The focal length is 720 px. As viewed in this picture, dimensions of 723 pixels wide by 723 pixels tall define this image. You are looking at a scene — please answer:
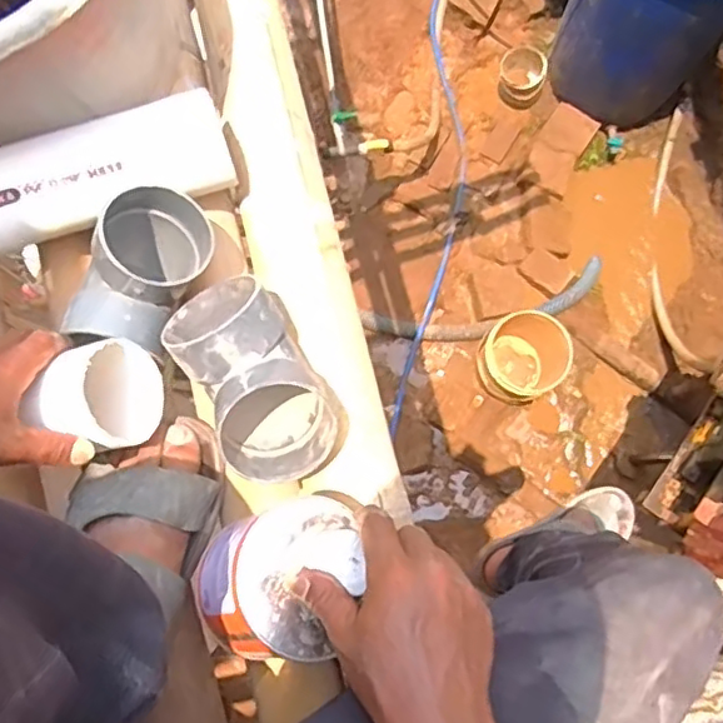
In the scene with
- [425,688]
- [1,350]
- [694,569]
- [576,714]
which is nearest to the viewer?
[425,688]

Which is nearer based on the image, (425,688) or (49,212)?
(425,688)

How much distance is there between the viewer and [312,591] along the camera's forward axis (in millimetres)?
412

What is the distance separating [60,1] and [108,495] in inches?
12.70

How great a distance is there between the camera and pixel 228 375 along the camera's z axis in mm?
493

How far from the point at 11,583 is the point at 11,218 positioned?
1.030 ft

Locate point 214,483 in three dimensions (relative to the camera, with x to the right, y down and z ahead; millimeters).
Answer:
(-110, 91, 534)

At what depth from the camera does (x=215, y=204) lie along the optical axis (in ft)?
2.003

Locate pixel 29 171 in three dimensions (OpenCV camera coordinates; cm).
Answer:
(-24.5, -14.0, 52.8)

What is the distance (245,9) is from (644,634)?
58.9 cm

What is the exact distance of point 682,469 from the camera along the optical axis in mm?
2020

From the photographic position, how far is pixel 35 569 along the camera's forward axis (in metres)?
0.328

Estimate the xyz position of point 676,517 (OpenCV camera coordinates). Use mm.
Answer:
(858, 425, 1952)

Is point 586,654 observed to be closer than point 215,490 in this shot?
Yes

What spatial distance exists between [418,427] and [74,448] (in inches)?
99.92

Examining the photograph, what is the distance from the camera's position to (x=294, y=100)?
0.617 m

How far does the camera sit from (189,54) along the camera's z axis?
647 millimetres

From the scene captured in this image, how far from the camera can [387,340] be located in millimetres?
2981

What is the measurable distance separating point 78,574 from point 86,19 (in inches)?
13.63

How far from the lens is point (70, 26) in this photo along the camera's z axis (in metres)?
0.457

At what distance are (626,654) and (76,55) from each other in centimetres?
53.5

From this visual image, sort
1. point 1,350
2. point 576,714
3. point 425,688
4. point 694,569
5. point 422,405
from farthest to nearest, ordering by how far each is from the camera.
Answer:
point 422,405 → point 694,569 → point 1,350 → point 576,714 → point 425,688

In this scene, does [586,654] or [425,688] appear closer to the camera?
[425,688]
